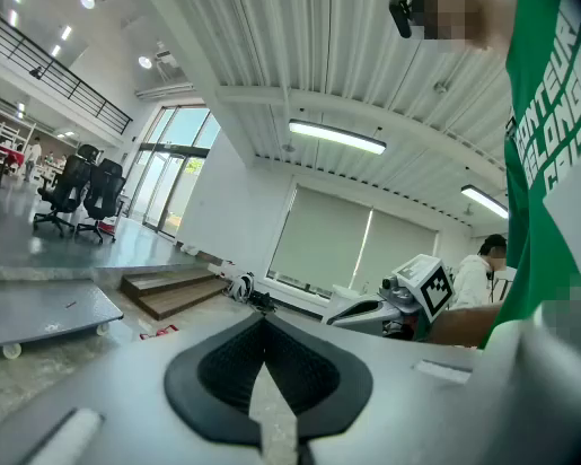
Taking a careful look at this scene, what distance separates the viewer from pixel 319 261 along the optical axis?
3625 millimetres

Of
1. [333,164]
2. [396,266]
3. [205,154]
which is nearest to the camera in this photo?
[333,164]

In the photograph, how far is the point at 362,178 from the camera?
3376mm

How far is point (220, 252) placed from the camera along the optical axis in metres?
3.596

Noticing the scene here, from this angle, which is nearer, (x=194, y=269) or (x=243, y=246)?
(x=194, y=269)

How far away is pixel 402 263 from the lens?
351.9 cm

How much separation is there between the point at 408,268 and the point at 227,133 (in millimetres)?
3148

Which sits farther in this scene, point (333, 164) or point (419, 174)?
point (333, 164)

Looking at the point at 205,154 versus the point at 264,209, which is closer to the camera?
the point at 264,209

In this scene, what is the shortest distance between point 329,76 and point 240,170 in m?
2.881

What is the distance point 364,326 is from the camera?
8.75 inches

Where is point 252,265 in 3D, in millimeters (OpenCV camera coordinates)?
(-807, 715, 3550)

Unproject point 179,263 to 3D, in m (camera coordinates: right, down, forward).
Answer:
(-1.834, 0.532, 2.486)

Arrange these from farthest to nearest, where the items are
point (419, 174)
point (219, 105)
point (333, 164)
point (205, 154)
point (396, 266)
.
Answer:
point (205, 154), point (396, 266), point (333, 164), point (419, 174), point (219, 105)

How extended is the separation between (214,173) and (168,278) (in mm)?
2831

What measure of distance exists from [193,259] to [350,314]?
357.9 centimetres

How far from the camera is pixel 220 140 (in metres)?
3.911

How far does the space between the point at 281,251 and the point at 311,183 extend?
1613 millimetres

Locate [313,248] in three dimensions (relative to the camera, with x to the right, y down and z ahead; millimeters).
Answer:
(482, 347, 3659)

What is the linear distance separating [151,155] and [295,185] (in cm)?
505.3

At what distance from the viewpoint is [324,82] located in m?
1.503

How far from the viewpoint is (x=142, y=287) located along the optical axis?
139.7cm

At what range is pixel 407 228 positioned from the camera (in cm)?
360.8
